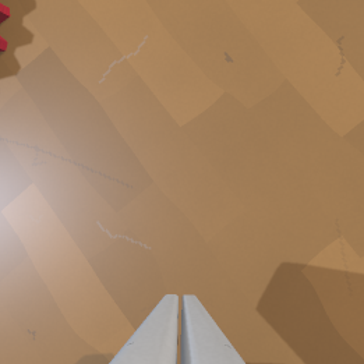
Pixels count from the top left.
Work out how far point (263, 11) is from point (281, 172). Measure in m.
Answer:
0.043 meters
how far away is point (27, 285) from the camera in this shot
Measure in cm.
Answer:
14.1 centimeters
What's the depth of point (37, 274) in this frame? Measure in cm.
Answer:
14.0 centimeters
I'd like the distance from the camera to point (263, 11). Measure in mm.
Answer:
121 millimeters
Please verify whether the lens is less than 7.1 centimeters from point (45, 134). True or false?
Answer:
False
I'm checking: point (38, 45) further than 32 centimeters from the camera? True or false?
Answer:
False
